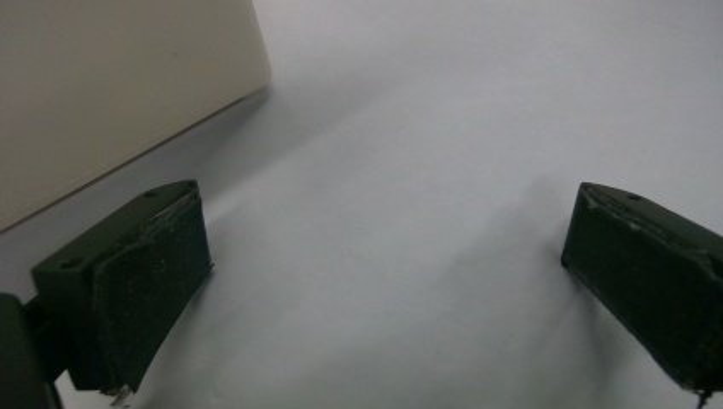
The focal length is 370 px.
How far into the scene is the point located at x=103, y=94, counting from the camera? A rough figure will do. Approx. 3 inches.
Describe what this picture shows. Two dark gripper fingers are held apart over a plain pale surface, with part of a cream-coloured, straight-edged object at the upper left.
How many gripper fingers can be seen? Two
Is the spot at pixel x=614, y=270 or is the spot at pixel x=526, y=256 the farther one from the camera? The spot at pixel x=526, y=256.
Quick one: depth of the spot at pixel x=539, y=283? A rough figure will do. Approx. 4 inches.
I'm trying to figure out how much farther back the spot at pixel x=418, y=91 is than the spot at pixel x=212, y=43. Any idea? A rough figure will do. Approx. 1 inch.
